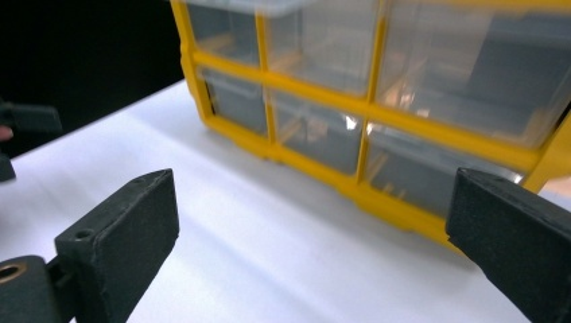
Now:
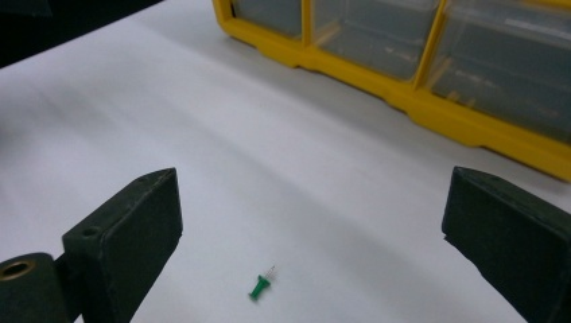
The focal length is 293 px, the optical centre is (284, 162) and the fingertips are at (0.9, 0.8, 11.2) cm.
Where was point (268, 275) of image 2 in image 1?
out of view
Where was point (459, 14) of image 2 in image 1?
[377, 139]
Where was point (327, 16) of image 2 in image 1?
[287, 120]
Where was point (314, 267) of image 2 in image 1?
out of view
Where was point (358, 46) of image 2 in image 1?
[313, 146]
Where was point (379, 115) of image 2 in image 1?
[332, 202]
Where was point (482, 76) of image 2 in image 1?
[408, 176]
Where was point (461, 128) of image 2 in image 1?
[395, 216]
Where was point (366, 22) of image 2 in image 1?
[316, 129]
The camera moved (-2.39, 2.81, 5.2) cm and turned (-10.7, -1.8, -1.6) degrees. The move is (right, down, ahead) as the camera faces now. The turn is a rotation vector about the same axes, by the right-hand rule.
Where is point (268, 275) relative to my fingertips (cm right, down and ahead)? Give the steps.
In image 1: out of view, so can't triangulate
Estimated depth ≈ 17.9 cm
Right of the camera = (x - centre x) * depth / focal length = (268 - 284) * 17.9 / 293 = -1.0 cm
Down from the camera = (y - centre y) * depth / focal length = (275 - 162) * 17.9 / 293 = 6.9 cm
From the fingertips = (right, down, depth) - fingertips = (-1.0, 6.9, 17.9) - (0.9, 0.8, 11.2) = (-1.9, 6.1, 6.7) cm
Between the fingers? no
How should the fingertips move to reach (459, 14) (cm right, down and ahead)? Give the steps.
In image 1: (377, 139)
Lens distortion: small
Corrected for the turn = (377, 139) rotated by (10.7, 1.8, 1.6) degrees = (392, 85)
Parallax in y = 85 - 14 = 71 px
Pixels from centre = 85 - 162 = -77 px
Depth = (focal length * move down - pixels from centre * move ahead) / parallax = (293 * 2.81 - (-77) * 5.2) / 71 = (823.33 - (-400.4)) / 71 = 1223.73 / 71 = 17.2 cm
Right of the camera ≈ 10.4 cm
Down from the camera ≈ -8.8 cm
From the fingertips = (right, down, depth) - fingertips = (10.4, -8.8, 17.2) - (0.9, 0.8, 11.2) = (9.5, -9.6, 6.0) cm
Between the fingers? no
